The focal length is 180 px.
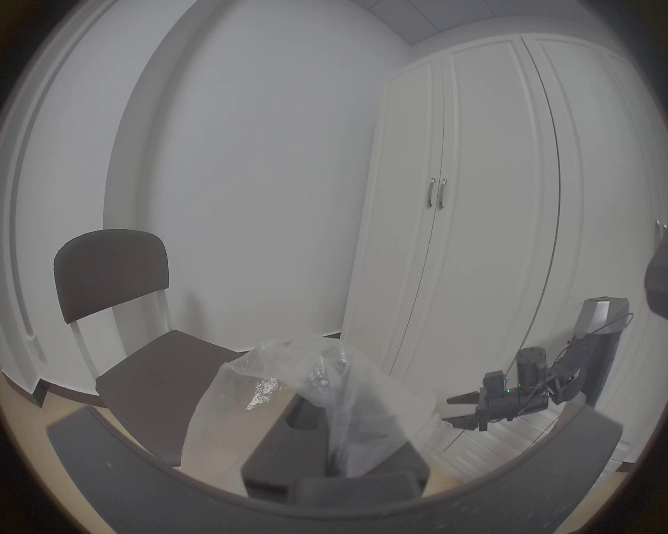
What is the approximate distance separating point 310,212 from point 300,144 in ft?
1.22

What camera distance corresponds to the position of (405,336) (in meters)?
0.68

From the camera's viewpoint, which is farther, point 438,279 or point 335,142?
point 335,142

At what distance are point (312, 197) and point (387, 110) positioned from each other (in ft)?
2.04

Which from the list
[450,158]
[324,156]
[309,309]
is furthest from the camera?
[309,309]

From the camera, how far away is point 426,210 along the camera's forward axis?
1.993 feet

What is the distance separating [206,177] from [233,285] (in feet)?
1.74

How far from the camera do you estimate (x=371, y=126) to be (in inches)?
39.50

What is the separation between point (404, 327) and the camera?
685mm

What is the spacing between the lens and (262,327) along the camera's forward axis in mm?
985

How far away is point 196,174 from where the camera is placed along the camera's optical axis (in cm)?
61.5

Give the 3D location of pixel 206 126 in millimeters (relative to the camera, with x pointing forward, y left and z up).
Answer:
(564, 562, 628)

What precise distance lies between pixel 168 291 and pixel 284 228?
0.66 metres

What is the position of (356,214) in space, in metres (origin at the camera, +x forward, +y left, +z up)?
(1.135, -0.149, 0.343)

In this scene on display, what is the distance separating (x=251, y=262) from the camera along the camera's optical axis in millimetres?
865

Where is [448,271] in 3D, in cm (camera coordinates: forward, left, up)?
(54.3, -38.9, -1.5)

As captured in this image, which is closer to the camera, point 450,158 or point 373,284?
point 450,158

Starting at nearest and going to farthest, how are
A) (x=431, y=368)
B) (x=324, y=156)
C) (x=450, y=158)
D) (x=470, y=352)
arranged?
(x=470, y=352) → (x=450, y=158) → (x=431, y=368) → (x=324, y=156)

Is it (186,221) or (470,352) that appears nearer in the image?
(470,352)

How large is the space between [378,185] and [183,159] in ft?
2.95

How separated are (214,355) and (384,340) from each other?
684 mm

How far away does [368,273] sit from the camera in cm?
86.9

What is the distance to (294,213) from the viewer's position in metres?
0.92
